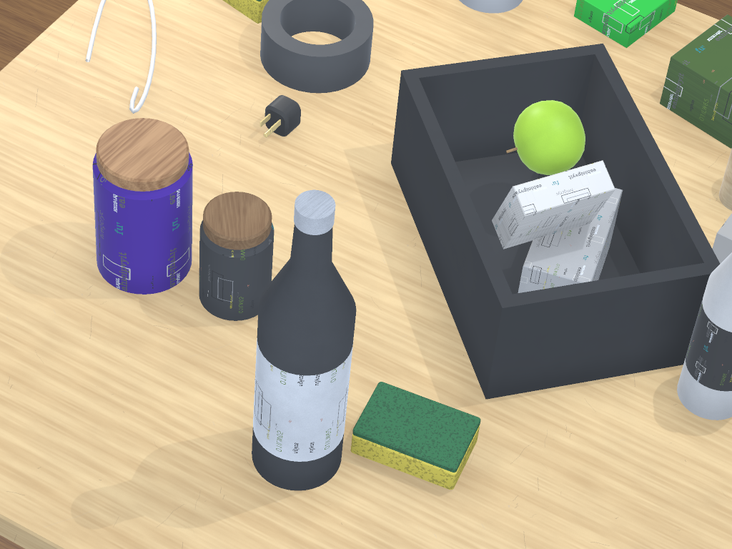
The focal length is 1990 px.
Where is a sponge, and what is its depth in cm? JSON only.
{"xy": [415, 435], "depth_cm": 166.7}
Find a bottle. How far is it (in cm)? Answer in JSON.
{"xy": [304, 357], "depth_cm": 153.2}
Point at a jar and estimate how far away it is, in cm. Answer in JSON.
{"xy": [143, 206], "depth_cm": 170.3}
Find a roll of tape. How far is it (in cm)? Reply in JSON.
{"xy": [316, 59], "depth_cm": 195.9}
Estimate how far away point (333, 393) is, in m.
1.58
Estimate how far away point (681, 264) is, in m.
1.75
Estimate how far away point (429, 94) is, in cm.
185.7
